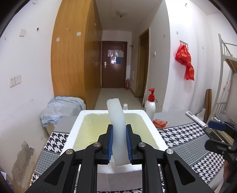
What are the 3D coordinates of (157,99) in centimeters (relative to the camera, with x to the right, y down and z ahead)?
(72.3, -8.0, 164.1)

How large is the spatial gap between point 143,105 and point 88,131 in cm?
221.1

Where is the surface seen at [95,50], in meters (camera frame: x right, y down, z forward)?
(-0.600, -1.316, 1.960)

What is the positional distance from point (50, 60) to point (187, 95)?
2508 mm

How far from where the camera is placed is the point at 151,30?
58.33 inches

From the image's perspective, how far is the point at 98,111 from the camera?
0.243m

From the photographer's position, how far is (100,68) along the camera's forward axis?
3.555 meters

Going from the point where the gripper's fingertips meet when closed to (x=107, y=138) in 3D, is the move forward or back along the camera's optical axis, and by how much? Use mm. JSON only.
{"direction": "back", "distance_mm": 41}

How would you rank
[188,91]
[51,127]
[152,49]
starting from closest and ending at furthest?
[51,127]
[188,91]
[152,49]

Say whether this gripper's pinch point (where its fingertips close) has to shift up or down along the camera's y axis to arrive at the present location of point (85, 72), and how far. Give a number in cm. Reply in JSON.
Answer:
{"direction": "up", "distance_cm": 49.8}

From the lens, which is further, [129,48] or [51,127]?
[129,48]

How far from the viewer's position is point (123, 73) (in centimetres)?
373.7

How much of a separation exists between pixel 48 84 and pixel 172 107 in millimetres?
2142

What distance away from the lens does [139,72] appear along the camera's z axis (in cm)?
266.6

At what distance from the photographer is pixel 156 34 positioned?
1.354 metres

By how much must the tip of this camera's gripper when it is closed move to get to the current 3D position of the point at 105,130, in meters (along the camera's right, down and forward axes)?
(-0.040, 0.046, 0.125)

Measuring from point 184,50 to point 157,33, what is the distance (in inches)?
27.13

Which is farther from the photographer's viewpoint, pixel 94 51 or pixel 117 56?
pixel 117 56

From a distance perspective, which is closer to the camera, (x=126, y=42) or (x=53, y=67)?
(x=53, y=67)

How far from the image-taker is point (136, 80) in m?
2.877

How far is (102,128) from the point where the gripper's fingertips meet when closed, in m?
0.134

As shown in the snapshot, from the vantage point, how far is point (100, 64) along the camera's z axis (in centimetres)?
335.8

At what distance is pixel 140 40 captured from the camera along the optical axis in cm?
220.7

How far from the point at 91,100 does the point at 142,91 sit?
1.727 meters

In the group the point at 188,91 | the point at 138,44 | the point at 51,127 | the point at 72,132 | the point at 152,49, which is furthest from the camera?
the point at 138,44

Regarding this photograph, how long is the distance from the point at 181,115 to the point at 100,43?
10.464 ft

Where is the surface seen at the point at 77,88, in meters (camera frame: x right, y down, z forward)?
(-0.644, -0.230, 1.282)
